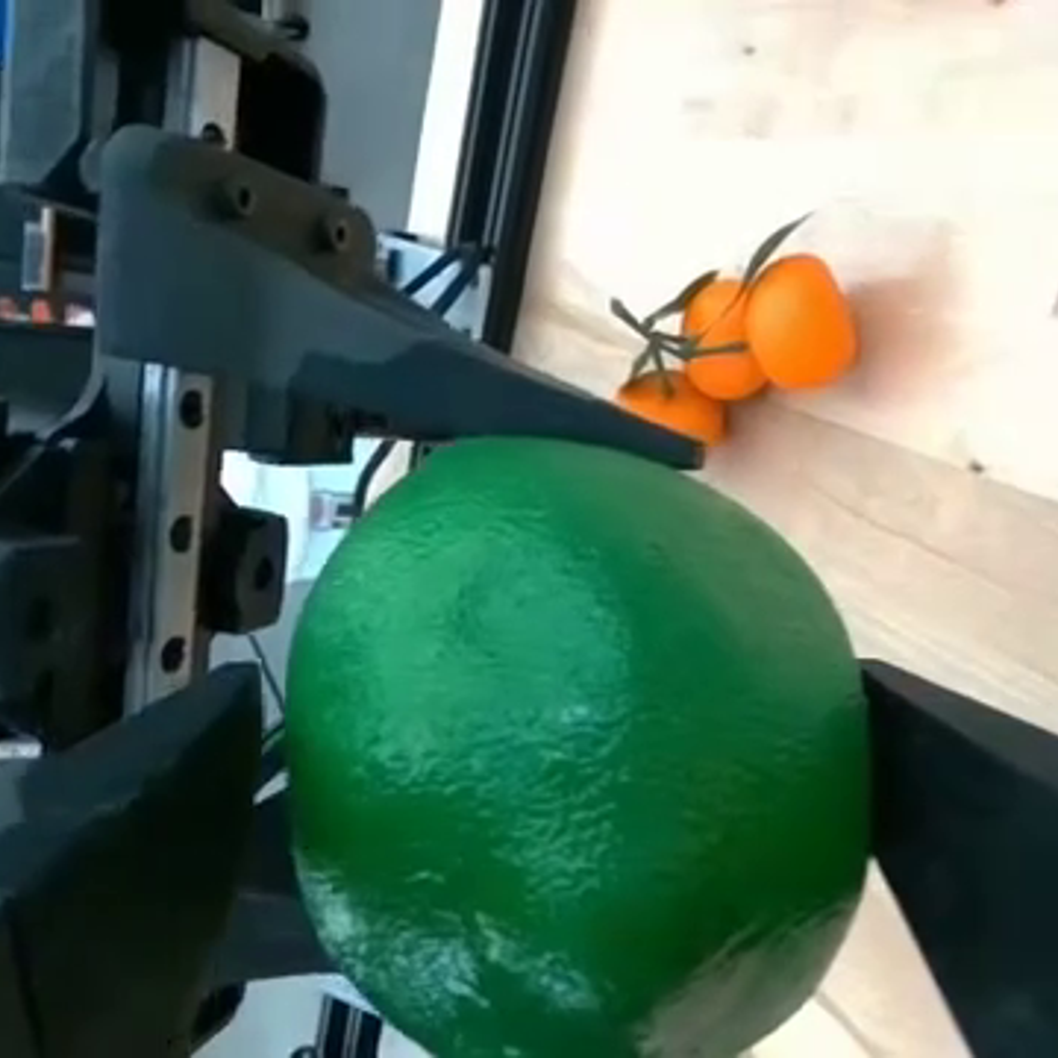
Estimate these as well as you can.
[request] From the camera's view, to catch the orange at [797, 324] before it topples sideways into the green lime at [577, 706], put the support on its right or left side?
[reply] left
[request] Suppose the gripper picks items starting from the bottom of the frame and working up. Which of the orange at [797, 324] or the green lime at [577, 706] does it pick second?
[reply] the orange
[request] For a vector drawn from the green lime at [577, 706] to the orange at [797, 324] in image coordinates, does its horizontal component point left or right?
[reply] right
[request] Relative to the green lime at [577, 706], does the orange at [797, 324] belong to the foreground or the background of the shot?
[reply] the background
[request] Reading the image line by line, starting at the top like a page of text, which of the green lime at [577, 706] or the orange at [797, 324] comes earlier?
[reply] the orange
